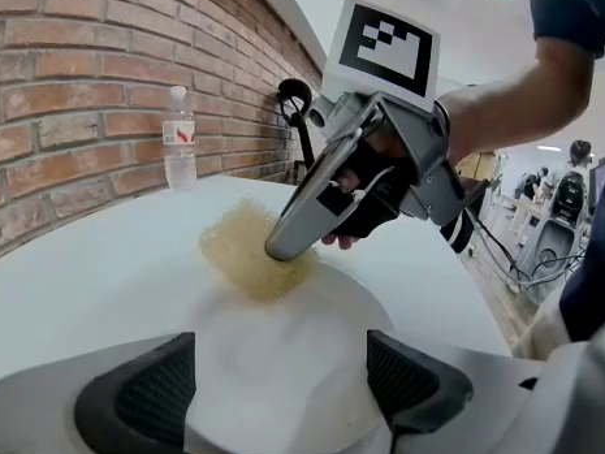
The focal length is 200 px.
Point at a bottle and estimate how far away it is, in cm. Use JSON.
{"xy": [178, 130], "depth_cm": 34.6}
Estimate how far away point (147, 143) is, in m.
0.358
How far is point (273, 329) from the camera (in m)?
0.133
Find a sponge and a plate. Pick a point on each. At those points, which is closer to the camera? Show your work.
Sponge: at (230, 243), depth ≈ 15.3 cm
Plate: at (282, 392), depth ≈ 9.4 cm
Compare the depths: 9.4 < 15.3
Closer to the camera: plate
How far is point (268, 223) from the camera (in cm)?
16.3
